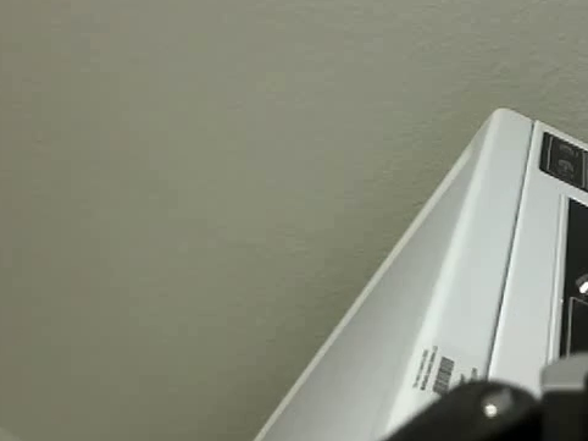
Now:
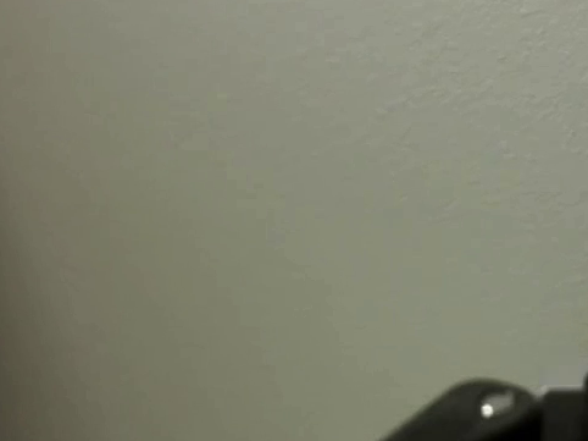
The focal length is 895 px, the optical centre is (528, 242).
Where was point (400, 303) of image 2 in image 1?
[199, 92]
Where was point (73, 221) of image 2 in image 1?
out of view
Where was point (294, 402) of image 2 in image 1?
[64, 170]
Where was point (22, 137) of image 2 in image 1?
out of view
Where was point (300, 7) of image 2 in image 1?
out of view
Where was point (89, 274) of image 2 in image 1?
out of view
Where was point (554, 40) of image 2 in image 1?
out of view
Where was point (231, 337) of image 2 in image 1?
out of view
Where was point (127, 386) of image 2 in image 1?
out of view
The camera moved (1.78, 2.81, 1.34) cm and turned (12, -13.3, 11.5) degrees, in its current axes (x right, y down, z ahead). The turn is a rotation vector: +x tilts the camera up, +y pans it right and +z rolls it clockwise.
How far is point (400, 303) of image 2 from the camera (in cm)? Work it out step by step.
Same point in image 1: (199, 92)
Lens distortion: small
Corrected for the turn = (199, 92) rotated by (-12, 13.3, -11.5) degrees = (417, 328)
Parallax in y = 328 - 303 = 25 px
Pixels from centre = 328 - 242 = 86 px
Depth = (focal length · move down - pixels from centre · move ahead) / parallax = (895 · 2.81 - 86 · 1.34) / 25 = (2514.95 - 115.24) / 25 = 2399.71 / 25 = 96.0 cm
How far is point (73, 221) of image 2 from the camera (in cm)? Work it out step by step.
Same point in image 1: out of view, so can't triangulate
Depth by eye ≈ 106.5 cm
